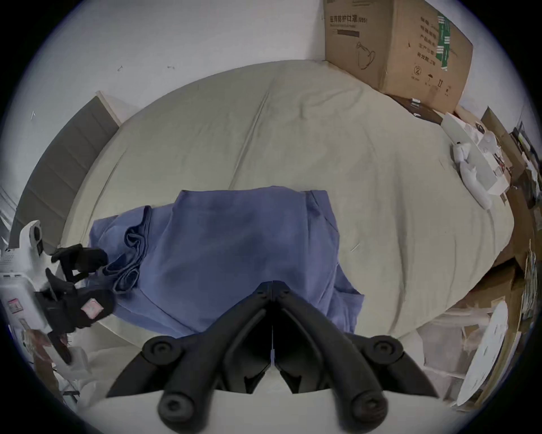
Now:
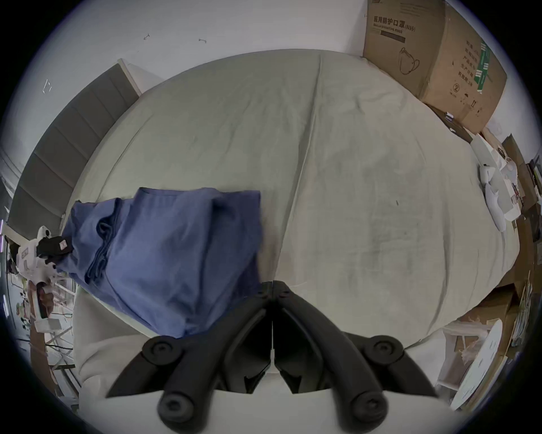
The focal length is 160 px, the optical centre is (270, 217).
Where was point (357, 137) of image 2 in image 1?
[293, 146]
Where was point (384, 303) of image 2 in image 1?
hidden
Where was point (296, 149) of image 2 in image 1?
[231, 169]
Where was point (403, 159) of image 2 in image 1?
[345, 157]
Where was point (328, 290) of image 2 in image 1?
hidden
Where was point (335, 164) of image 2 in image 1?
[264, 178]
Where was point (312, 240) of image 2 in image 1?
hidden
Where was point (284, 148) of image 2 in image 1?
[220, 171]
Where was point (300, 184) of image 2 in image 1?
hidden
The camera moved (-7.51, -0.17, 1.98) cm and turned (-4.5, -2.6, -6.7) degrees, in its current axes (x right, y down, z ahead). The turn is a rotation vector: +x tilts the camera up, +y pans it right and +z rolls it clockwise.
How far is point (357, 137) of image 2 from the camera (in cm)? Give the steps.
Same point in image 1: (293, 146)
Lens distortion: too large to triangulate
Depth by eye ≈ 20.8 cm
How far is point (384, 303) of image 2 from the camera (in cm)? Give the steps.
Same point in image 1: hidden, so can't triangulate
Depth by eye ≈ 12.3 cm
